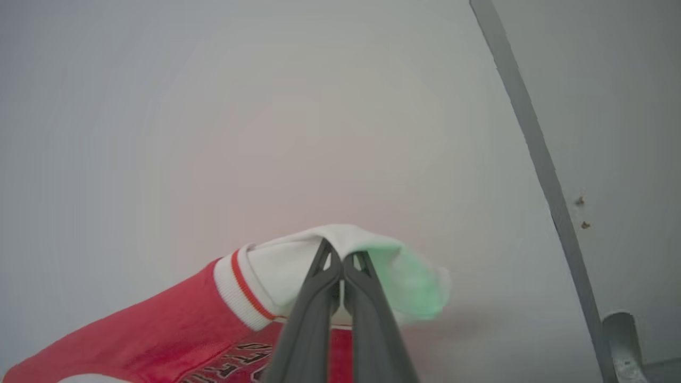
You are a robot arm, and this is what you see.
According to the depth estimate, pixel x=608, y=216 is 32.6cm from the camera.
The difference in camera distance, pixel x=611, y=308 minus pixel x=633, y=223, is 5.5cm.
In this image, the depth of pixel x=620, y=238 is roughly 34.4cm.
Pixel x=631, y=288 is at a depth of 37.8cm.
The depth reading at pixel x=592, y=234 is 34.3cm.
